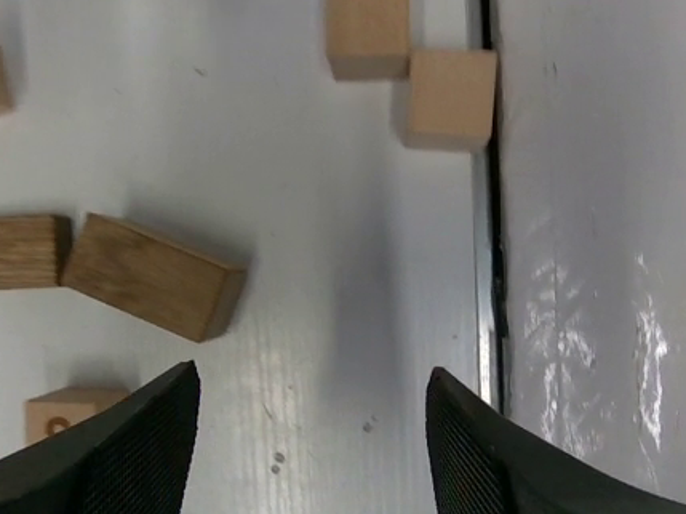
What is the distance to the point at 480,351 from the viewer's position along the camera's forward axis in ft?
0.82

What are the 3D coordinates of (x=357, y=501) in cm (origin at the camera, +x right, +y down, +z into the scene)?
(0.6, 10.1, 25.1)

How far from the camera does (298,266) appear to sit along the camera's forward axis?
0.26m

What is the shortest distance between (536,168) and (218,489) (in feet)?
0.60

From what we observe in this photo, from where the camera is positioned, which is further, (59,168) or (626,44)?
(59,168)

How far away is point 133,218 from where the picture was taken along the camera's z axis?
0.26 m

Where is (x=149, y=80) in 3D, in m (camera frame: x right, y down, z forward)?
(-0.081, -0.073, 0.265)

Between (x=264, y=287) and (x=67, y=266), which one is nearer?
(x=67, y=266)

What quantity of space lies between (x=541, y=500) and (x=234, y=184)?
0.21 meters

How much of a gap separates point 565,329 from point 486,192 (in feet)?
0.20

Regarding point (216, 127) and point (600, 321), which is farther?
point (216, 127)

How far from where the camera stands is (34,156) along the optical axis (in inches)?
10.58

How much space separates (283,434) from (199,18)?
0.18 metres

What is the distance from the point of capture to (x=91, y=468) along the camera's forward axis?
0.09 metres

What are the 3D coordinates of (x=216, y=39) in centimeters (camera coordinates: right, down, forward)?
(-5.2, -8.9, 26.4)

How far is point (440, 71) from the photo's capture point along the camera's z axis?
0.739 ft

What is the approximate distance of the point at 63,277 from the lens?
0.24 metres

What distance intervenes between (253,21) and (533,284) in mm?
155

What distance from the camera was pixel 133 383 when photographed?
0.26 metres

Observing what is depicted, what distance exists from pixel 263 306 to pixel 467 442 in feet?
0.54

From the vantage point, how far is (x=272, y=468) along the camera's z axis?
25.5cm
